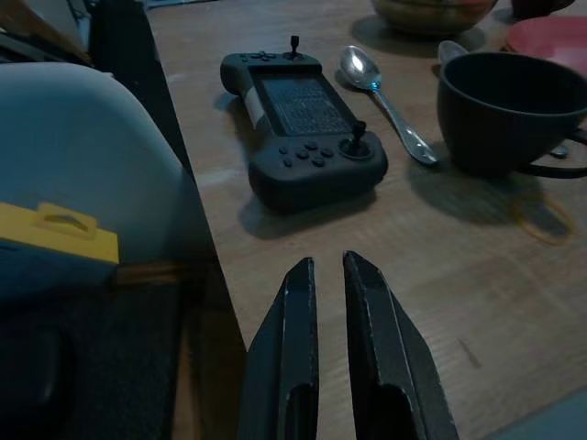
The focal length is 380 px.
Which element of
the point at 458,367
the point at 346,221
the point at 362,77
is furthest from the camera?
the point at 362,77

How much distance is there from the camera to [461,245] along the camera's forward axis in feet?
0.794

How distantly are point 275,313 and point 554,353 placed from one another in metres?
0.180

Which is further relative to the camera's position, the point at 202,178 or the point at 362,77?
the point at 362,77

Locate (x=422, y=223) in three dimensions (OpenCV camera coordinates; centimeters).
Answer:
(8.4, 0.4, 25.6)

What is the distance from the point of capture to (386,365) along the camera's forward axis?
6.6 cm

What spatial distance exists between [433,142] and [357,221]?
12.6 cm

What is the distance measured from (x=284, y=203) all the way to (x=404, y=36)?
381 mm

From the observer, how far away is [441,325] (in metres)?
0.201

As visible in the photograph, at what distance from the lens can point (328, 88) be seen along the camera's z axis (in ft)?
1.105

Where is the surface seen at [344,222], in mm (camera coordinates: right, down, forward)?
(30, 3, 252)

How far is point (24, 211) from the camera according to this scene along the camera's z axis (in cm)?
25.8

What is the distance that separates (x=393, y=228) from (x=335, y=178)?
0.052 m

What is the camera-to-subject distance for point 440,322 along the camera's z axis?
7.97 inches

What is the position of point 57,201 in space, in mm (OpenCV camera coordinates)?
(-187, -13, 284)

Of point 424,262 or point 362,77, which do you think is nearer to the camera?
point 424,262

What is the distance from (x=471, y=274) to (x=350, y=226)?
7.9cm

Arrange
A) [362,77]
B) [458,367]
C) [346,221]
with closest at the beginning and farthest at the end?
[458,367]
[346,221]
[362,77]

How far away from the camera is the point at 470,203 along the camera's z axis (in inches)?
10.66

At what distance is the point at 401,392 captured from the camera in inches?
2.48

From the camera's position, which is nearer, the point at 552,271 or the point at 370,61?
the point at 552,271

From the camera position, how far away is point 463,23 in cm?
45.4

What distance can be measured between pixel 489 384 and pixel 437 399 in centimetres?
14.3
